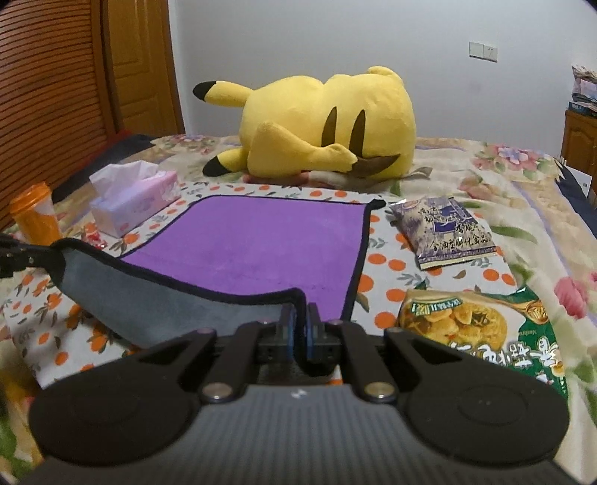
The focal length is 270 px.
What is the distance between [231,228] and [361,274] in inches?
7.66

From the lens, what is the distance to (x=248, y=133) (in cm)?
55.2

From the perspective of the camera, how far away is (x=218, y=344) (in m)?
0.084

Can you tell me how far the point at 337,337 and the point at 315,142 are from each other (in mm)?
486

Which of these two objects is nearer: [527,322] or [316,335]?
[316,335]

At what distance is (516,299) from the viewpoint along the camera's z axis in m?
0.184

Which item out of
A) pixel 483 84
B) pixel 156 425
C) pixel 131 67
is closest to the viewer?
pixel 156 425

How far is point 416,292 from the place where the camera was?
199 mm

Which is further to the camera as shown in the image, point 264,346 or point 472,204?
point 472,204

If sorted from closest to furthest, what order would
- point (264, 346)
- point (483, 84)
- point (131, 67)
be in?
1. point (264, 346)
2. point (483, 84)
3. point (131, 67)

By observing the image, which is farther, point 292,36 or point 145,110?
point 145,110

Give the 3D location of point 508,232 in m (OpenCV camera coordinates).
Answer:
(0.333, -0.018, 0.348)

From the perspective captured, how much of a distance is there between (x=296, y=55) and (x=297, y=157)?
1292 millimetres

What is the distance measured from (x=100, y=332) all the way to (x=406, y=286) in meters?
0.325

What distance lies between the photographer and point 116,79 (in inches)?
45.38

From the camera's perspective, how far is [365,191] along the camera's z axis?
0.535 m

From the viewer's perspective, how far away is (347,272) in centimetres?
28.6

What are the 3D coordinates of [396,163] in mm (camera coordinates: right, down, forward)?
(187, -158, 500)

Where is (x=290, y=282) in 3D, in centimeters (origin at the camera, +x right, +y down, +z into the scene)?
(-1.0, 3.9, 28.0)

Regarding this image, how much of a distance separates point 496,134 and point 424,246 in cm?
148.8

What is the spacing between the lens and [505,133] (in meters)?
1.172

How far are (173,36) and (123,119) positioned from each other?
0.769m

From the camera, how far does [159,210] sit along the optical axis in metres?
0.457
